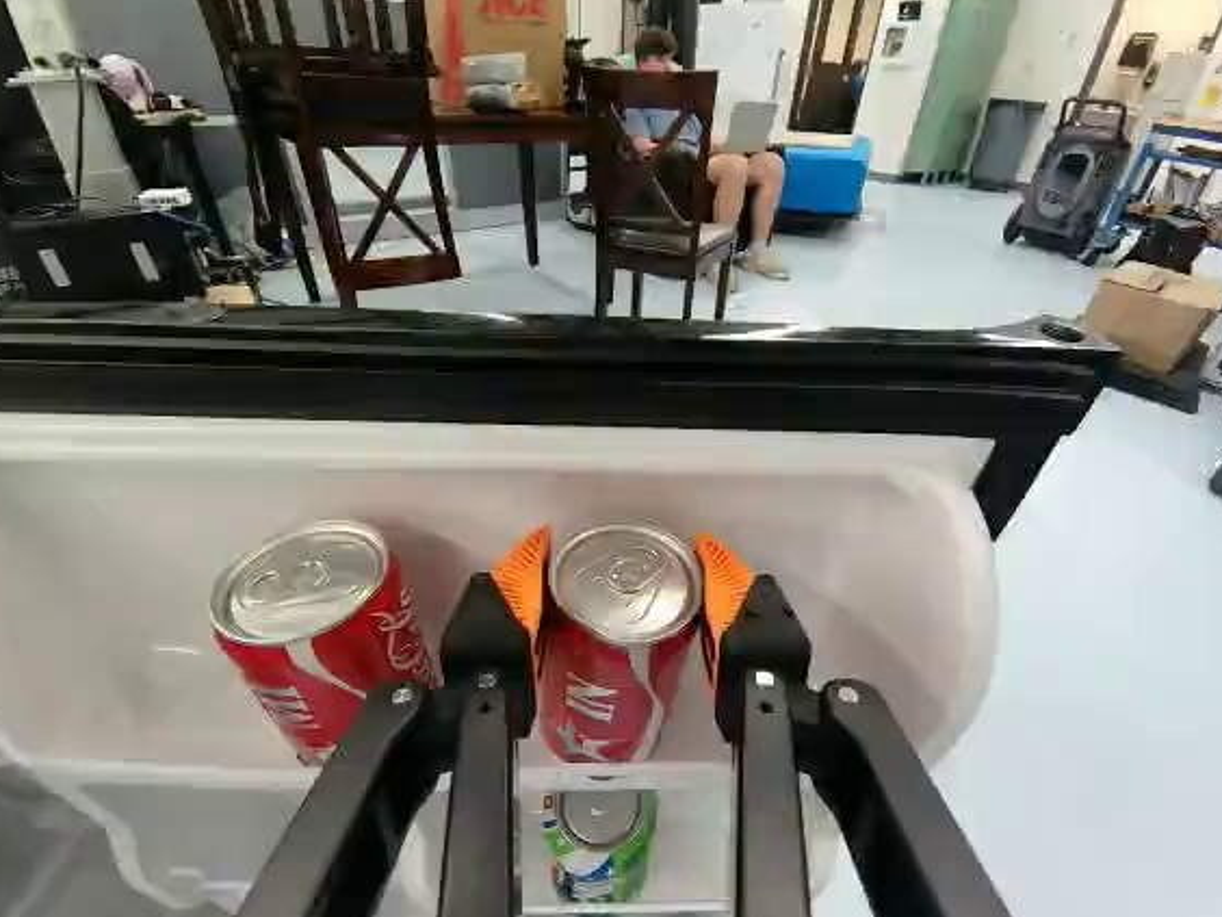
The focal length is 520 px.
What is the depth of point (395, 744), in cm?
11.0
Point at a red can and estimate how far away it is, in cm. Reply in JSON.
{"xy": [313, 608], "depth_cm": 16.4}
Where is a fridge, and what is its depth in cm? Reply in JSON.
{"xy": [111, 447], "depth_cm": 16.5}
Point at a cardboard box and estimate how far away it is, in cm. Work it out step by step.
Position in the image: (1151, 311)
Edges: (1110, 271), (1197, 340)
Apparent size = sqrt((1197 - 1110)**2 + (340 - 271)**2) = 111 px
True size ~ 39.7 cm
Distance from the camera = focal length * true size / apparent size = 520 * 39.7 / 111 = 186.0 cm
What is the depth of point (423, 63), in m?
1.49
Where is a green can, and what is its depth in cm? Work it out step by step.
Position in the image: (596, 831)
Edges: (549, 846), (648, 846)
Apparent size = 648 - 549 = 99 px
True size ~ 5.4 cm
Distance from the camera = focal length * true size / apparent size = 520 * 5.4 / 99 = 28.4 cm
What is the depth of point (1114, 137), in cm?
307.5
